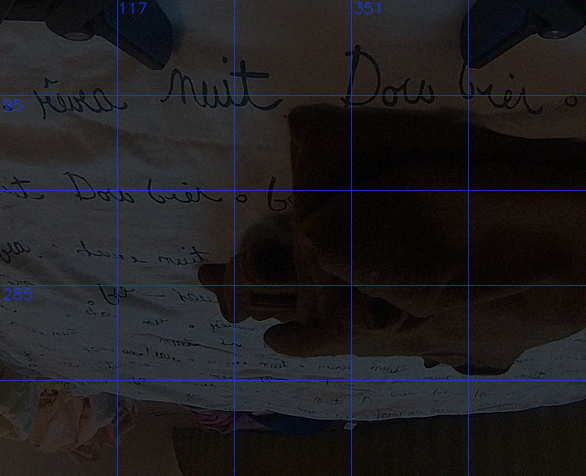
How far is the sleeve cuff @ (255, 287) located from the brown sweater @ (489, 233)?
0.109 m

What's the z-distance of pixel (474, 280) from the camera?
0.189 m

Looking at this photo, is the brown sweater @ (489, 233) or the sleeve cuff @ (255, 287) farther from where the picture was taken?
The sleeve cuff

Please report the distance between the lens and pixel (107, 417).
0.875 m

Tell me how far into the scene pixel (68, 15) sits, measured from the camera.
0.071 m

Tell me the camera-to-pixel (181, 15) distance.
0.126 m

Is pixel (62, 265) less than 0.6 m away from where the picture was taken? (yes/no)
Yes

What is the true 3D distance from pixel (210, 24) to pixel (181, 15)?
0.010 m

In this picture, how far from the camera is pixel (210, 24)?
0.129 m

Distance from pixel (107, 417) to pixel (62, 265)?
0.745 m

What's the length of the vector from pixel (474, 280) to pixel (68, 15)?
0.183 m

